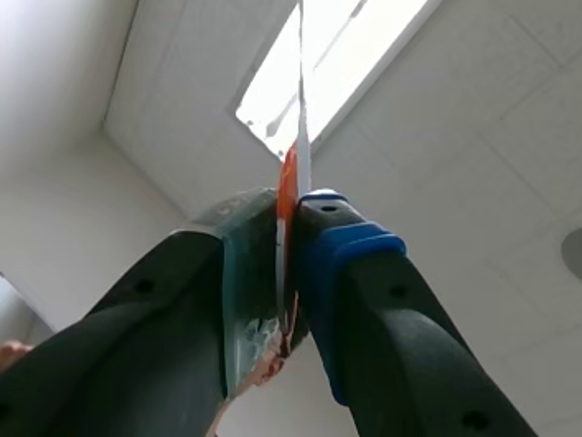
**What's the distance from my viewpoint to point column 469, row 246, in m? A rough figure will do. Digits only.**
1.76

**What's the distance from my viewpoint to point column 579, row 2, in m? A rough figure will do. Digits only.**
1.18

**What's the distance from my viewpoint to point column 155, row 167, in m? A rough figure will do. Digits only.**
2.56

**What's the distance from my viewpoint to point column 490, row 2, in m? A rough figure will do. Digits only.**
1.29

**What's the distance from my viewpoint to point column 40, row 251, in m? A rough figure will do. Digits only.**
2.44

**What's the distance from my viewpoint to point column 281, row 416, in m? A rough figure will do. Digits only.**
2.53

